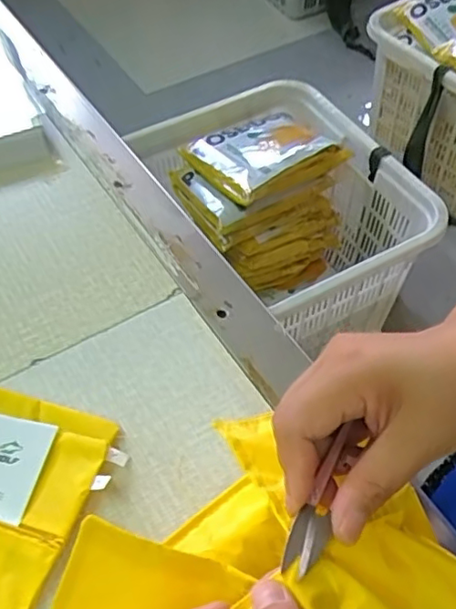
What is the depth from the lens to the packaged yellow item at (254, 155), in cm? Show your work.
Opposite edges: (181, 151), (348, 156)
Physical span across the view ≈ 37.4 cm
Span in the image = √((348 − 181)² + (156 − 151)²) = 167 px
Focal length ≈ 600 px
Depth = focal length × physical span / span in the image = 600 × 37.4 / 167 = 134.4 cm
